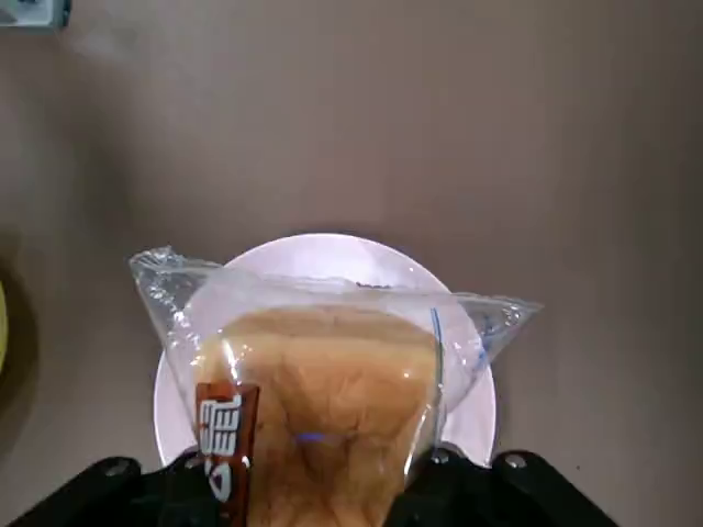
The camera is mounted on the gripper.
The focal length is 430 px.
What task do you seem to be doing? I seem to be picking up or placing a clear bag of bread at a plate.
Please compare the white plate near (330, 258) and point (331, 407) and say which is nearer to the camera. point (331, 407)
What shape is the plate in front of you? The plate is round.
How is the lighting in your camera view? Dim, with darker edges.
